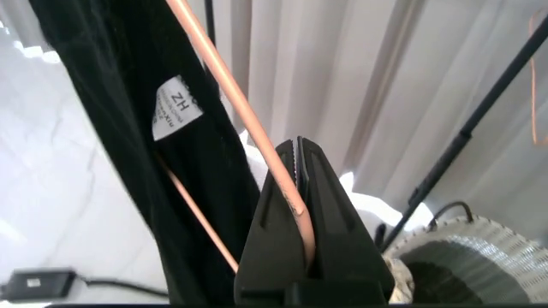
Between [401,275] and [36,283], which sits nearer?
[401,275]

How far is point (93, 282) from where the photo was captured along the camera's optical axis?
1050 mm

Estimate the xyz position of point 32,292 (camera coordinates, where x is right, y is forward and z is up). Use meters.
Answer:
(-0.884, 0.999, -0.509)

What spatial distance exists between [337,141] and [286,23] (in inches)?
23.14

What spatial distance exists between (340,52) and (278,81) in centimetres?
33.8

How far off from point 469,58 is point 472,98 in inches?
5.64

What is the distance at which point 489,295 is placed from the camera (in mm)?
912

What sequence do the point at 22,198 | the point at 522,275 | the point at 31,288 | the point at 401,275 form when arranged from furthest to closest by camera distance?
the point at 22,198 → the point at 31,288 → the point at 522,275 → the point at 401,275

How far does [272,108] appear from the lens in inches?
56.26

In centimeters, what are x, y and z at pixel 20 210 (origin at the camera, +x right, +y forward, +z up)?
(-112.6, 121.2, -25.3)

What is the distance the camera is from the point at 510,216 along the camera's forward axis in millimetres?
1138

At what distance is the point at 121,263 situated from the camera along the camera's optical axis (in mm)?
1101

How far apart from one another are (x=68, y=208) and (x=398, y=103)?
4.901 ft

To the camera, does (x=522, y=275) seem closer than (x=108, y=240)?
Yes

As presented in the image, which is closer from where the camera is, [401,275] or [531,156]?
[401,275]

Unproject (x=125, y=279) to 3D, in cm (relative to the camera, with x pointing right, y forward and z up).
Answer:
(-57.2, 106.3, -48.9)

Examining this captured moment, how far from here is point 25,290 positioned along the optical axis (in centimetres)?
100.2

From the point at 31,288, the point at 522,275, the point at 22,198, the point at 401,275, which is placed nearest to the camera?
the point at 401,275

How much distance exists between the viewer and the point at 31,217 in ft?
3.924

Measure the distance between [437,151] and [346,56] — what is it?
53.2cm

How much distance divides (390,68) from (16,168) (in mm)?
1782

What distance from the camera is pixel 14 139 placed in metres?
1.464

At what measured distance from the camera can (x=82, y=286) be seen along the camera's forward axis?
1.040 m
